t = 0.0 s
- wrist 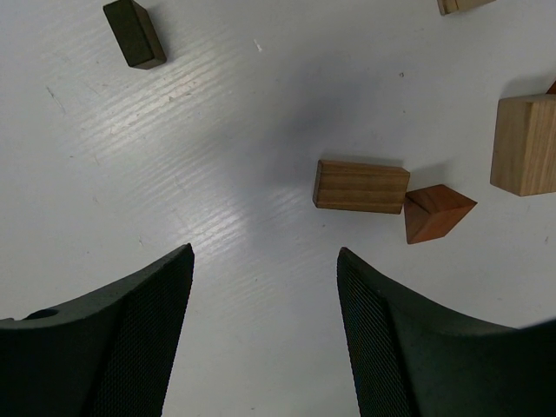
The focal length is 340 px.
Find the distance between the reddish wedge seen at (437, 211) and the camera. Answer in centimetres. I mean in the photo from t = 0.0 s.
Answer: 20.3 centimetres
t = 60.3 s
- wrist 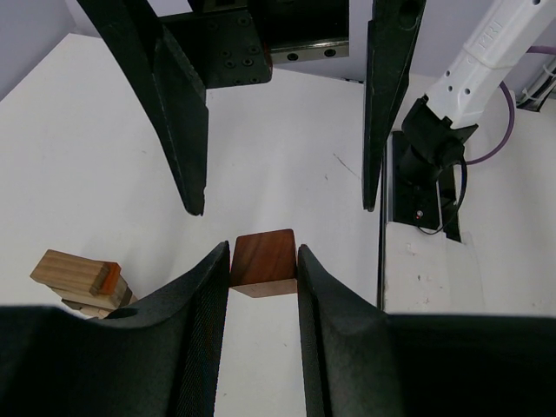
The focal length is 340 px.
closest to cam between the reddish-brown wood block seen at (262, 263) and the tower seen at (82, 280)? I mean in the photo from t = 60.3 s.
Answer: the reddish-brown wood block
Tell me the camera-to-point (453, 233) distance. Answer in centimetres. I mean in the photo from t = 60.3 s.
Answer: 53.3 centimetres
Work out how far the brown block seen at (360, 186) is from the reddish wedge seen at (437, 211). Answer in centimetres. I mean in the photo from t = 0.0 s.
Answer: 4.8 centimetres
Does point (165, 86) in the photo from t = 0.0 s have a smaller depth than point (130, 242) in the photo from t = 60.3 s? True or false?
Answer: true
